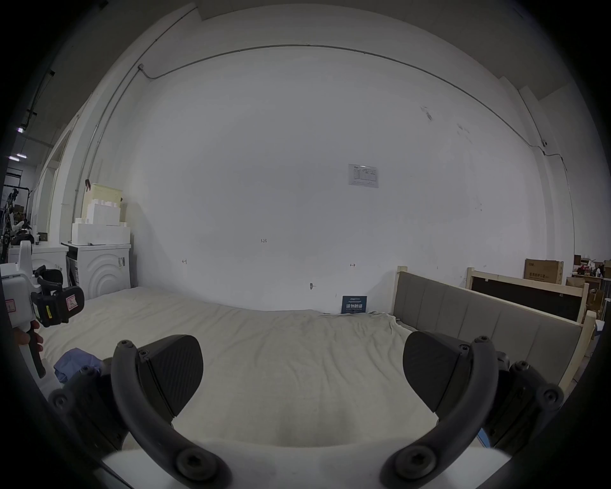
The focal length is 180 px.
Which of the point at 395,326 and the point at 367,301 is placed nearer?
the point at 395,326

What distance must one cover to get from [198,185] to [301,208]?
830 mm

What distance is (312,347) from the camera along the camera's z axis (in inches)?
28.01

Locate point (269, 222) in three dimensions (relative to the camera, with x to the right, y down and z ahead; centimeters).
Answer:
(-24.5, -15.4, 120.2)

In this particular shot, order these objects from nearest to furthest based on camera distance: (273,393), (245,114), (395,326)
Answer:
(273,393)
(395,326)
(245,114)

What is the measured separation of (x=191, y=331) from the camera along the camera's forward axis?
683 millimetres

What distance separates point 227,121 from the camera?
1.192m

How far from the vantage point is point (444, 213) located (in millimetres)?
1201

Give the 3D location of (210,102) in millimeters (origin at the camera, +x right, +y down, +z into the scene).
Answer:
(-888, -1331, 1189)

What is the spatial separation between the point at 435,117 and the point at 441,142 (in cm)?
30.7

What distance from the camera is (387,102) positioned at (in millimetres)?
1196

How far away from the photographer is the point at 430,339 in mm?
63

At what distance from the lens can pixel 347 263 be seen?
47.47 inches

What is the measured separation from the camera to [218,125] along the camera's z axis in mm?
1192

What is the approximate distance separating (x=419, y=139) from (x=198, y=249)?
202.6 centimetres

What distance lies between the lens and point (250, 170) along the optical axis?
47.22 inches

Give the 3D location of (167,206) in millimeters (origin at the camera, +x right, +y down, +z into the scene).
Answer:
(-1146, -321, 1198)

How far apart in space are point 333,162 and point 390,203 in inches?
19.98

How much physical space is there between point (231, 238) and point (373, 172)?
113.2 centimetres

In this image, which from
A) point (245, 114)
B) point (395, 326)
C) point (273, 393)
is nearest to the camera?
point (273, 393)

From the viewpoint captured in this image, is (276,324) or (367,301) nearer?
(276,324)

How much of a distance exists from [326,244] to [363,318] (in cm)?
54.6

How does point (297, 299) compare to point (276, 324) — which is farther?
point (297, 299)
